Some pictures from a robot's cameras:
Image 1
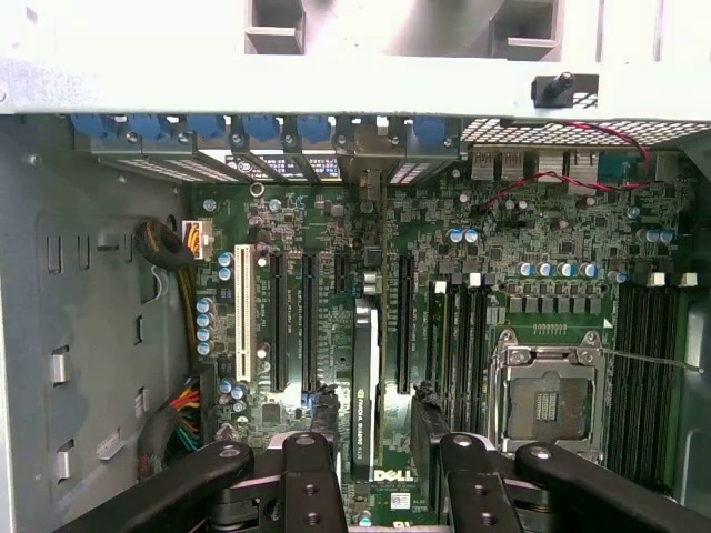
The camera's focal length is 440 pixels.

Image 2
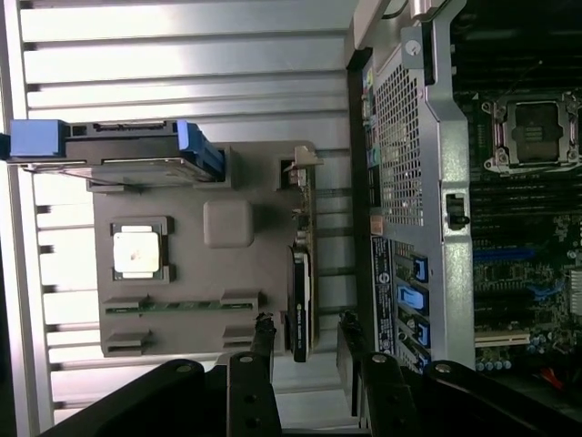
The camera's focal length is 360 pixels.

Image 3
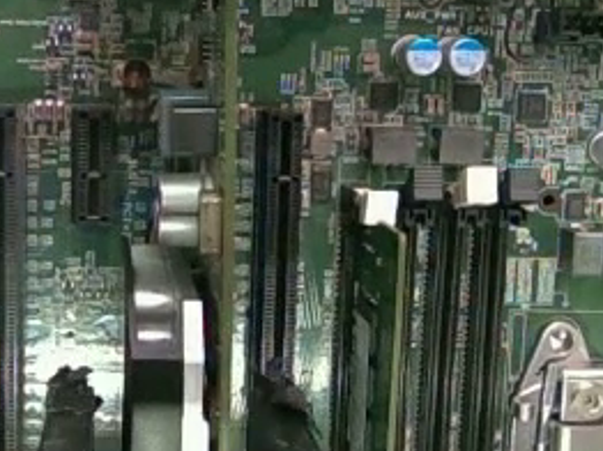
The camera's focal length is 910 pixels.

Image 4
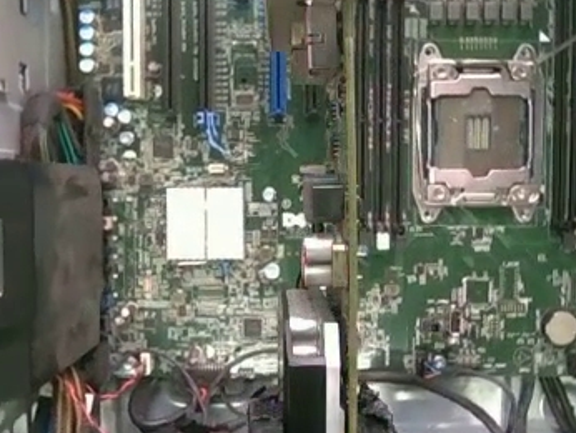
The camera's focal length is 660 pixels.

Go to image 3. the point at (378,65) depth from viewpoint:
0.207 metres
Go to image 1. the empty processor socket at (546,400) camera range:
0.287 metres
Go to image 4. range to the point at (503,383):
0.392 metres
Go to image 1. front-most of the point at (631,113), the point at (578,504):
The point at (578,504)
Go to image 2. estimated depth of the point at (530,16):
0.307 metres
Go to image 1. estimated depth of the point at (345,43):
0.282 metres
